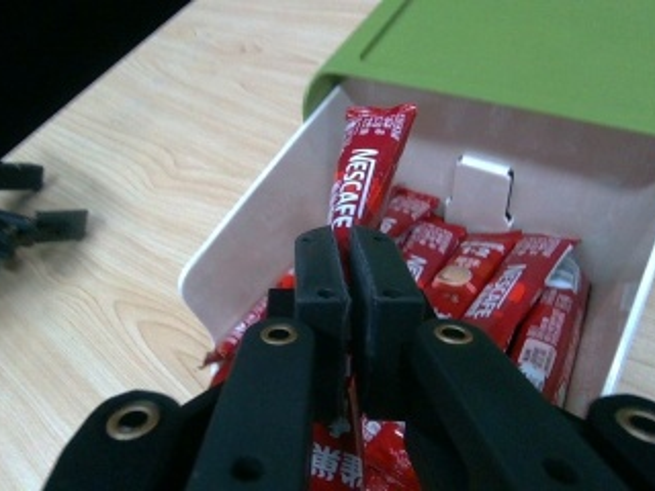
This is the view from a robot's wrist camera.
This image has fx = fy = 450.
depth reading for the spot at pixel (260, 242) (centimetres): 19.1
the spot at pixel (19, 254) distance to camera (centimetres): 34.4
the spot at pixel (50, 195) distance to camera (centimetres): 38.1
distant one of the spot at pixel (277, 230), the spot at pixel (379, 322): spot at pixel (277, 230)
the spot at pixel (217, 287) range from camera (centimetres): 17.6
the spot at pixel (379, 195) z-depth (centimetres): 13.7
distance from the spot at pixel (217, 287) to the spot at pixel (19, 254) (centimetres): 26.7
